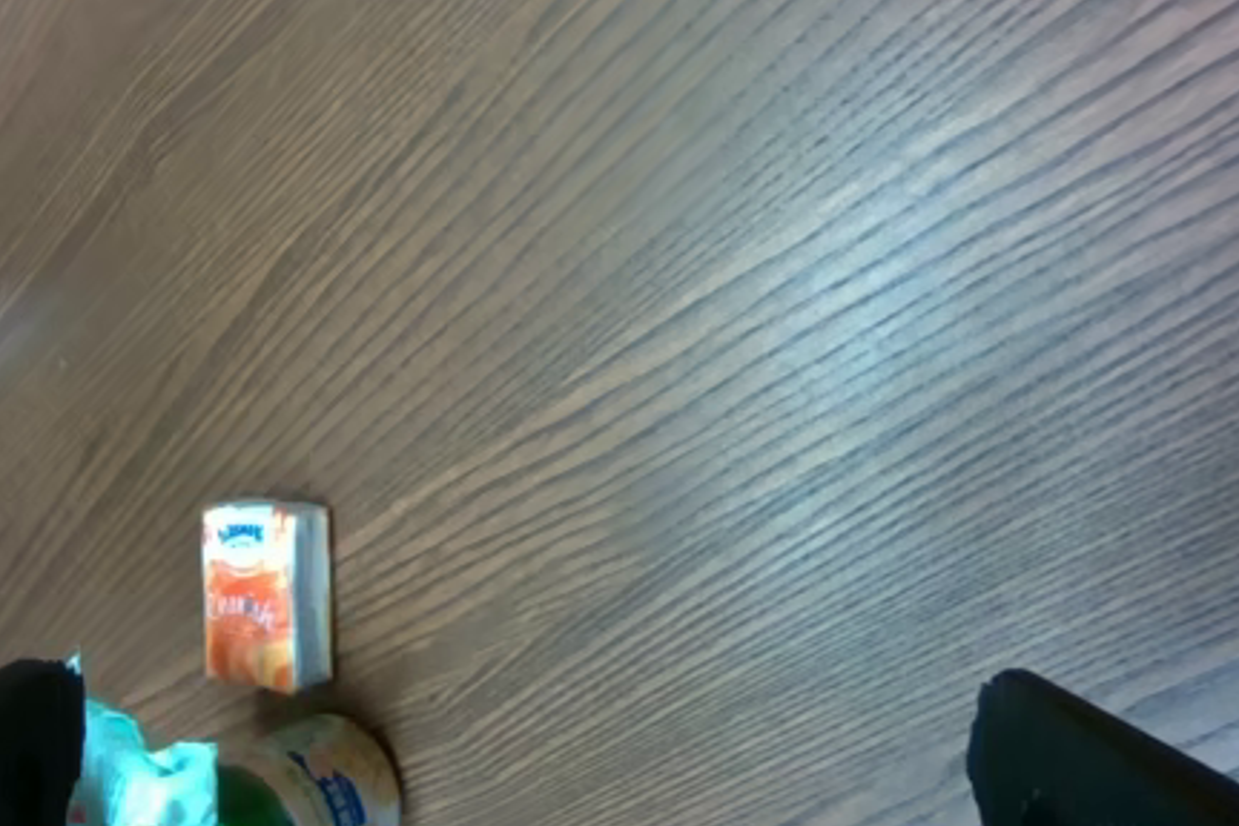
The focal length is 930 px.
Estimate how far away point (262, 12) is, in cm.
40.8
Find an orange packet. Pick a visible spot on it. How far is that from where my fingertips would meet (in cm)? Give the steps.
Where the fingertips would meet: pixel (528, 713), depth: about 9.5 cm
Orange packet: pixel (262, 534), depth: about 38.2 cm
Forward = object depth - fingertip depth = 38.2 - 9.5 = 28.7 cm
Right of the fingertips: about -11.0 cm
Down from the fingertips: about 3.2 cm
Total distance = sqrt(forward^2 + right^2 + down^2) = sqrt(28.7^2 + (-11.0)^2 + 3.2^2) = 30.9 cm
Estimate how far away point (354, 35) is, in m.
0.384
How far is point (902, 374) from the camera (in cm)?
28.5
